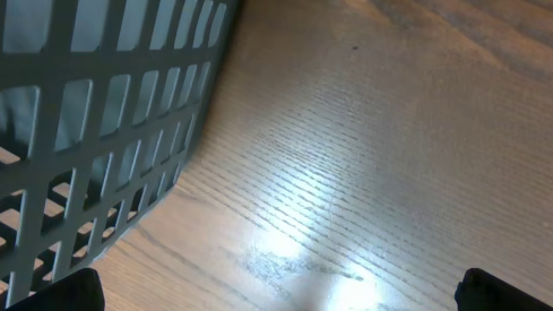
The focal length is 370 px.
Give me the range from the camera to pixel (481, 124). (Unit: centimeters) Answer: Roughly 24 cm.
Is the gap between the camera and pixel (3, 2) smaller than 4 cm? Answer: No
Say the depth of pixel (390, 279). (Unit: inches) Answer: 11 in from the camera.
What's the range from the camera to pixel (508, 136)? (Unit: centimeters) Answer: It's roughly 24 cm from the lens.
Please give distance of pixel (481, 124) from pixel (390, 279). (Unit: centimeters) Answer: Roughly 13 cm.
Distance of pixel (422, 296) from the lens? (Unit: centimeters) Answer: 28 cm.
